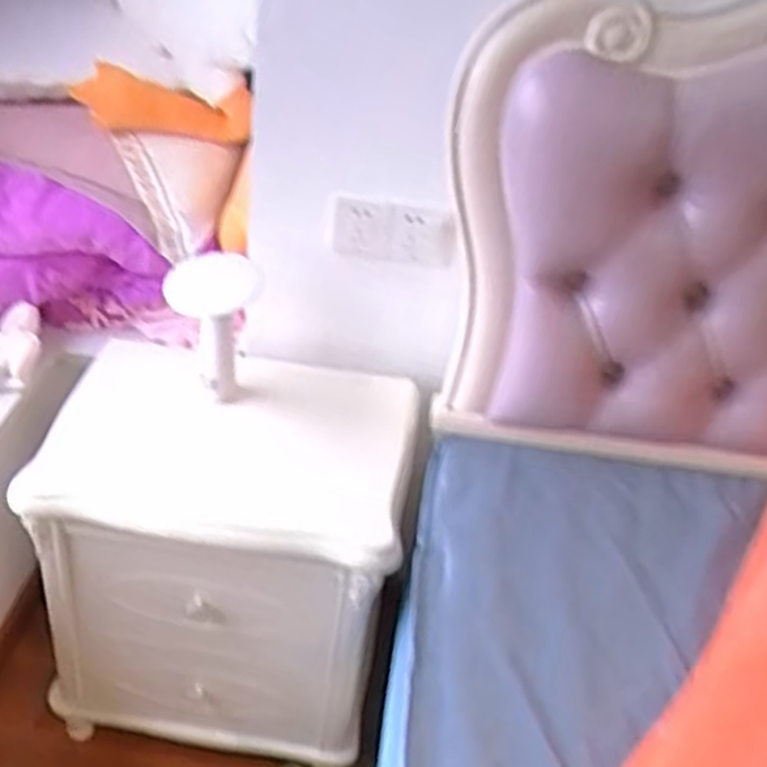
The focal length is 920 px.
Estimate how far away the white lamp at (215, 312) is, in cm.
118.7
